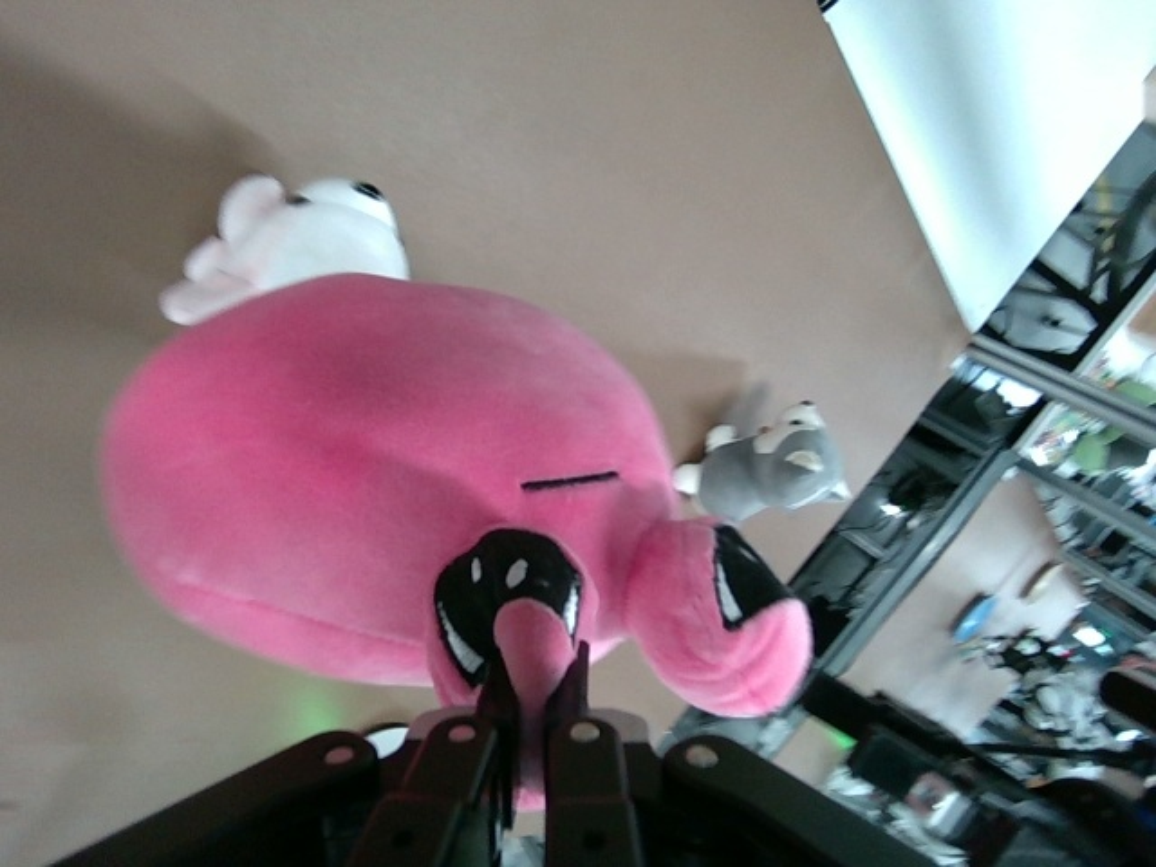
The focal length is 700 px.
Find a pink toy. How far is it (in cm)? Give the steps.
Position in the image: (380, 479)
Edges: (113, 412), (769, 571)
Size in pixels = sqrt((769 - 113)^2 + (571 - 412)^2) = 675 px
Real size: about 18.5 cm
Depth = focal length * real size / size in pixels = 700 * 18.5 / 675 = 19.2 cm
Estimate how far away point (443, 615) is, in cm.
16.0
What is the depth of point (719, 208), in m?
0.735
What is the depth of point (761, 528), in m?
1.117
